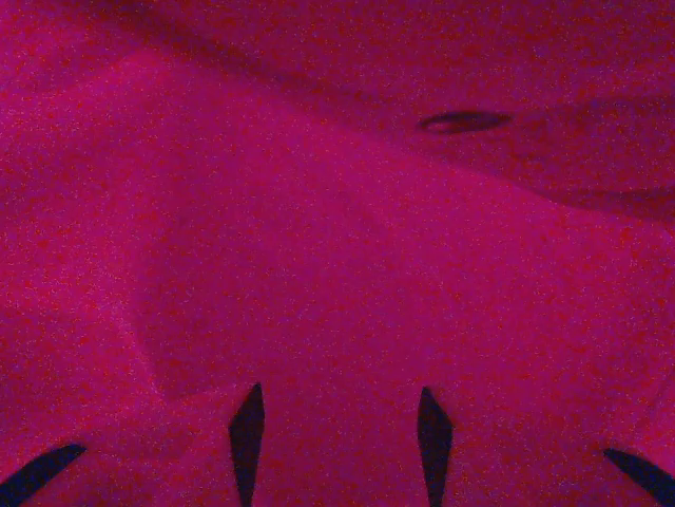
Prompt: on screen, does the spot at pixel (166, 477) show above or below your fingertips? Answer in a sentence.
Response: The spot at pixel (166, 477) appears below the fingertips in the 2D image.

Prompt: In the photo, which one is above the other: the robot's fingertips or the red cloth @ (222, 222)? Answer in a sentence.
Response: In the photo, the red cloth @ (222, 222) is above the robot's fingertips.

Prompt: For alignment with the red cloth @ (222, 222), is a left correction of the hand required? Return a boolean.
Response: true

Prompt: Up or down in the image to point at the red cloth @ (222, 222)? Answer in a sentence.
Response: Go up to aim at the red cloth @ (222, 222).

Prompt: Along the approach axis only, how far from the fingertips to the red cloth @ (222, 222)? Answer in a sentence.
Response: I'd say 8.0 cm.

